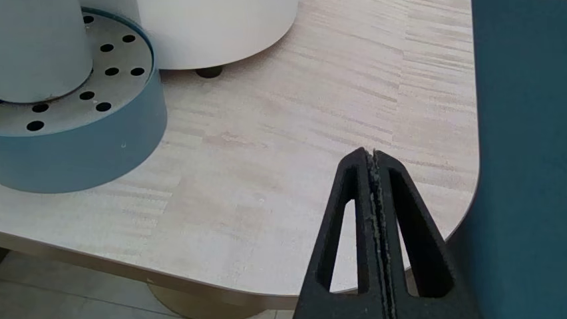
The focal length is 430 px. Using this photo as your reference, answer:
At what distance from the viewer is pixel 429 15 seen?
423 mm

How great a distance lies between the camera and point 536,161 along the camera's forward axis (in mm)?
772

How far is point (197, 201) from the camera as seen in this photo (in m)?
0.257

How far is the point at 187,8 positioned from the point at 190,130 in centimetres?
7.9

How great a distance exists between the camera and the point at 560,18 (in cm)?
109.8

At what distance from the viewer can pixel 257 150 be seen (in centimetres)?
28.6

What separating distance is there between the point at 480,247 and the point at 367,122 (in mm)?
459

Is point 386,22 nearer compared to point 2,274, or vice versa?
point 386,22

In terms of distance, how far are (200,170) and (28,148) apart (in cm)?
8.9

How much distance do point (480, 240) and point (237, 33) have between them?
0.535 meters

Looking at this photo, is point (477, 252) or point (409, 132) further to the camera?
point (477, 252)

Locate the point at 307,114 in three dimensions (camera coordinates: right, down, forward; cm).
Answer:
(1.8, -3.2, 31.3)

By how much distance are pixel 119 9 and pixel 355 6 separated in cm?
21.9

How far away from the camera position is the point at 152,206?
25.3 cm

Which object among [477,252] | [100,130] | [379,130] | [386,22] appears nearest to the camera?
[100,130]

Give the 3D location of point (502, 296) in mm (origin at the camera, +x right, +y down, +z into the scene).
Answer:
(324, 204, 596)

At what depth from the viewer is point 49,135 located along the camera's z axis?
0.745ft

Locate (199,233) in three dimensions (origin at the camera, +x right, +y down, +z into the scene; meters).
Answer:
(-0.046, 0.041, 0.242)

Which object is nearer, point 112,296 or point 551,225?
point 551,225

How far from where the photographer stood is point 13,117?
23.5 centimetres

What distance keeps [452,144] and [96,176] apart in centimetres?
23.4

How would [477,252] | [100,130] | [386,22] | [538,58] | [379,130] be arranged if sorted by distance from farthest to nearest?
[538,58]
[477,252]
[386,22]
[379,130]
[100,130]

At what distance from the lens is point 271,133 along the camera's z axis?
0.976 feet
